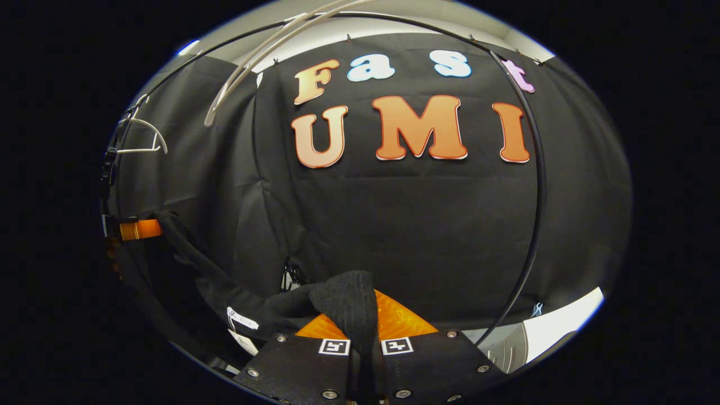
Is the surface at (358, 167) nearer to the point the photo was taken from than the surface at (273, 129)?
Yep.

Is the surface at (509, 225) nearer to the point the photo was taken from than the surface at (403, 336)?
Nope.

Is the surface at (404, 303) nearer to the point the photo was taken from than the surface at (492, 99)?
Nope.

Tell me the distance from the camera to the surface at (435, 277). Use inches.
About 28.4 in from the camera.

